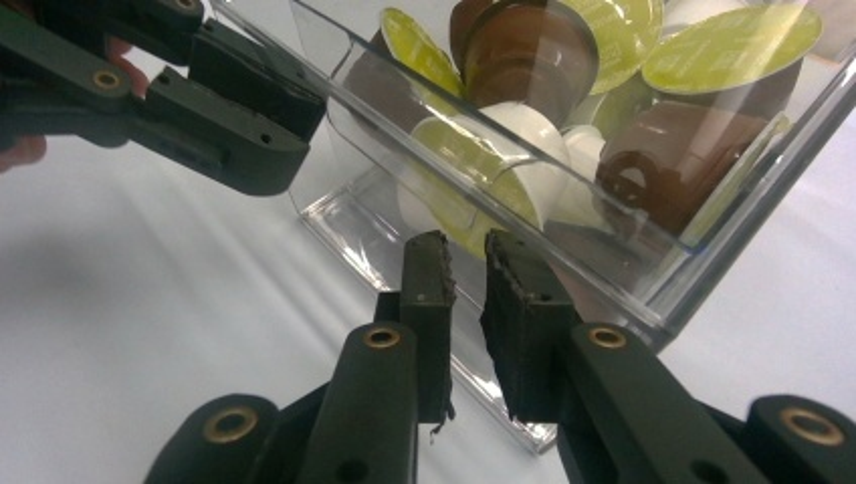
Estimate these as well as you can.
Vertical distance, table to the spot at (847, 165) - 0.0in.
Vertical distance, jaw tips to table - 3.1in.
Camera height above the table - 6.9in.
